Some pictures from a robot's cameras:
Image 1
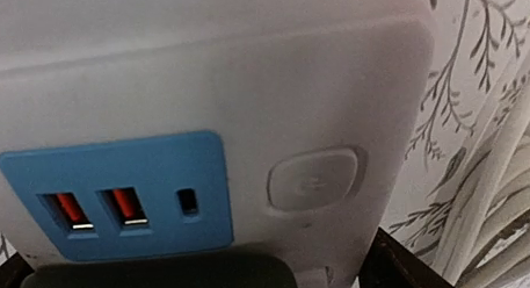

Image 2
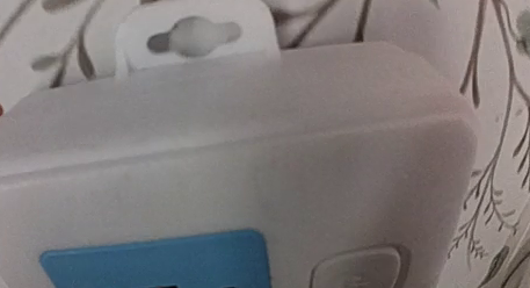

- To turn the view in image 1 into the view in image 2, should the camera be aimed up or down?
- Up
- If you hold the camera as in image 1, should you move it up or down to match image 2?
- Up
